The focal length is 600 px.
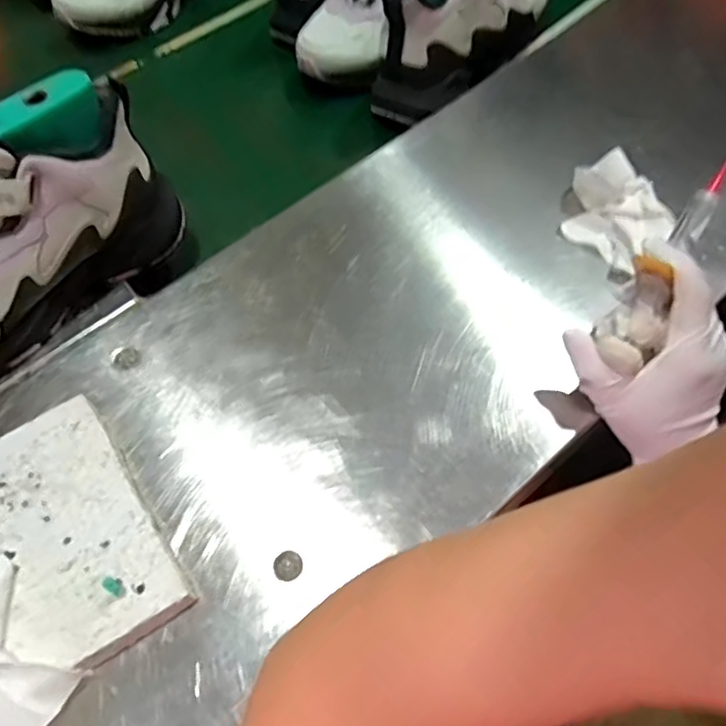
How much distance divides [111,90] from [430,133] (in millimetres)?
347

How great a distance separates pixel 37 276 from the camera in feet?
1.365

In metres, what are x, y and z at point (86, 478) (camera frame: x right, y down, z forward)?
(-0.175, 0.073, 0.382)

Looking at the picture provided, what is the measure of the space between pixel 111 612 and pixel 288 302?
337 mm

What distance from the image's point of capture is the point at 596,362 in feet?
1.237

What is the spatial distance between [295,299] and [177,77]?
29.8 cm

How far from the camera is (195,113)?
2.219 feet

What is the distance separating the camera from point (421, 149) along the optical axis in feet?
2.149

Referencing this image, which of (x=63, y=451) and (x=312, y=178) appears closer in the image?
(x=63, y=451)

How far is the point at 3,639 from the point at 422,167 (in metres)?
0.556

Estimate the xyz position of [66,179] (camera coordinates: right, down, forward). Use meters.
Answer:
(-0.196, -0.122, 0.399)

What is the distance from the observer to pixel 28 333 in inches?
17.27

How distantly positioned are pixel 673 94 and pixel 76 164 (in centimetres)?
61.3

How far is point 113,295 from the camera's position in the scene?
1.561ft

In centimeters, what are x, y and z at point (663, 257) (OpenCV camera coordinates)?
(18.5, -6.5, 37.1)

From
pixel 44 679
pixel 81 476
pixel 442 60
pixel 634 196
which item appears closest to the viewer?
pixel 44 679

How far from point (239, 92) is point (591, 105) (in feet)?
1.245

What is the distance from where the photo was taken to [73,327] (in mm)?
464

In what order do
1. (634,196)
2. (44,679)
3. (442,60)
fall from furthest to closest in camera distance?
(442,60) > (634,196) > (44,679)

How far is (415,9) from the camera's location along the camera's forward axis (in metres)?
0.515

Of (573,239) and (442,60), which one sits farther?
(442,60)

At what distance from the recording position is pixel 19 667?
328 millimetres

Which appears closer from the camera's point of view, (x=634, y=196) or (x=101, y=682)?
(x=101, y=682)
